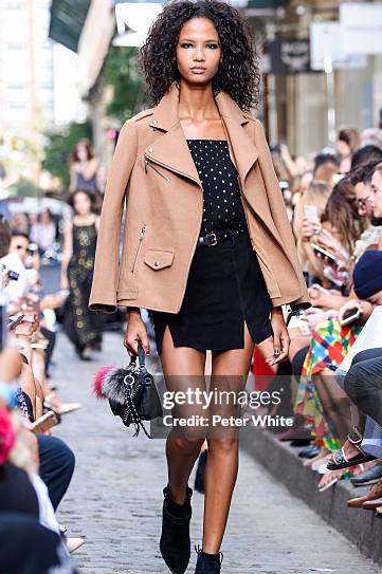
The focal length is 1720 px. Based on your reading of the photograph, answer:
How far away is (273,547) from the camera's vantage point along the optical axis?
776 centimetres

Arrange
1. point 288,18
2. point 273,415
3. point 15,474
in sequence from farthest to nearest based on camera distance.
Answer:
point 288,18 → point 273,415 → point 15,474

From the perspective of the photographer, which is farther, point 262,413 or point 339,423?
point 262,413

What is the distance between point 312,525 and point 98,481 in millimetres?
1740

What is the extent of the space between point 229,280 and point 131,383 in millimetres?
512

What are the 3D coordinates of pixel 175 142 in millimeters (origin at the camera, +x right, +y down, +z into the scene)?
(-57, -525, 6243)

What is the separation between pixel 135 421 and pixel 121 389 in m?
0.13

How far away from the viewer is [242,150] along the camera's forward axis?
6.24 m

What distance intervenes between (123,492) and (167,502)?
2928 millimetres

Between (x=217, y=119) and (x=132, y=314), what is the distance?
801 mm

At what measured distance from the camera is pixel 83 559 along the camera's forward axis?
7.08 metres

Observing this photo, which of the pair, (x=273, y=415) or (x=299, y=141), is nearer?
(x=273, y=415)

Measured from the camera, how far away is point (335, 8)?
23783 mm

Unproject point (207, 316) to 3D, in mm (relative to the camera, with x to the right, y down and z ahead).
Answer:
(61, 106, 6179)

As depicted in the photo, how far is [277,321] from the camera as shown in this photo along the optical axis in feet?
20.8

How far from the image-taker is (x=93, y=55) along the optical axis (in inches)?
2848

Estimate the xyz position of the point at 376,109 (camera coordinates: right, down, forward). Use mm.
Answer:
(2517, -2417, 23426)

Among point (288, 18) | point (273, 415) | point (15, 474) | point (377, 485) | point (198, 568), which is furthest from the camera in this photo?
point (288, 18)

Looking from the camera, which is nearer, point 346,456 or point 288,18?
point 346,456

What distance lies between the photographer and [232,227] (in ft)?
20.5

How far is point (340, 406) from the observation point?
8235mm

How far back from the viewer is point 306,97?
3283 cm

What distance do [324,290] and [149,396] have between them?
3.34 m
